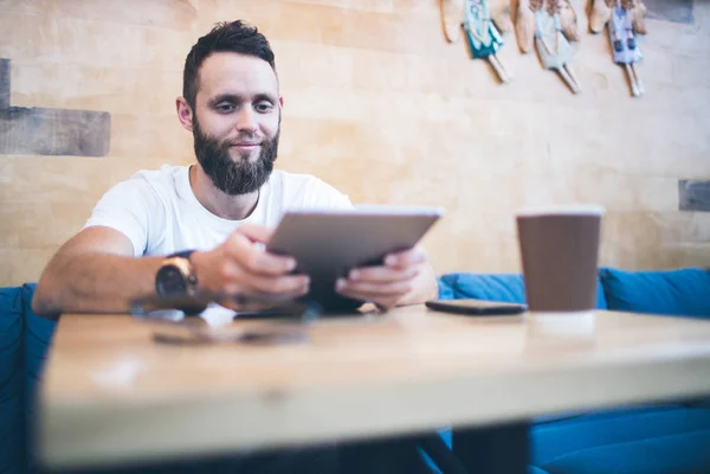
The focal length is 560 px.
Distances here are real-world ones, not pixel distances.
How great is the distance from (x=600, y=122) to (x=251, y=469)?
2.11 m

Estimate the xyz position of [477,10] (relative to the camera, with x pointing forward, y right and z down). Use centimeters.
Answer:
(219, 48, -88)

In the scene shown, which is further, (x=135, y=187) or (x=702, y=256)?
(x=702, y=256)

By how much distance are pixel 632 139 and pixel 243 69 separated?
70.5 inches

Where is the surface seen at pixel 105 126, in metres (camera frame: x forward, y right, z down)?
(1.78, -0.78, -0.35)

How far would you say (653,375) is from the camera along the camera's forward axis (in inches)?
17.2

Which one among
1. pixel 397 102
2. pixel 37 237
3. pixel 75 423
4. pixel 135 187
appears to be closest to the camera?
pixel 75 423

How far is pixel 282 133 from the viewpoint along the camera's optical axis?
1.97 m

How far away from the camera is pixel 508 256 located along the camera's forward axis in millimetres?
2258

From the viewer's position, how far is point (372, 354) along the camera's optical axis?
1.48 feet

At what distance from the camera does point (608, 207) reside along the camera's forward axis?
2.39 meters

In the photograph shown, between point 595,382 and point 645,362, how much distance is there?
0.18 ft

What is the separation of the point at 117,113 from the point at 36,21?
34cm

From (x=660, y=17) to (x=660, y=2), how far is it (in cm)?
6

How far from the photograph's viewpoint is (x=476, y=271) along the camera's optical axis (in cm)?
221

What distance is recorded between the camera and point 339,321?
2.33 feet

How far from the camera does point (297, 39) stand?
1.98 meters

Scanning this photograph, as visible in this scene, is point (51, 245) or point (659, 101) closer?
point (51, 245)

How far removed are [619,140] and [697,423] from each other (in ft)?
4.28

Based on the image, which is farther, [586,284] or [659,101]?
[659,101]

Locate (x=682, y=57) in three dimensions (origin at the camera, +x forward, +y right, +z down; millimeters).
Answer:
(2545, 1476, -809)

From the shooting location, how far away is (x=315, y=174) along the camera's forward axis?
2.00m

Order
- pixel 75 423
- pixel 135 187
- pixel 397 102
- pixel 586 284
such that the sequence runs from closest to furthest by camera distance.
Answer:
pixel 75 423, pixel 586 284, pixel 135 187, pixel 397 102
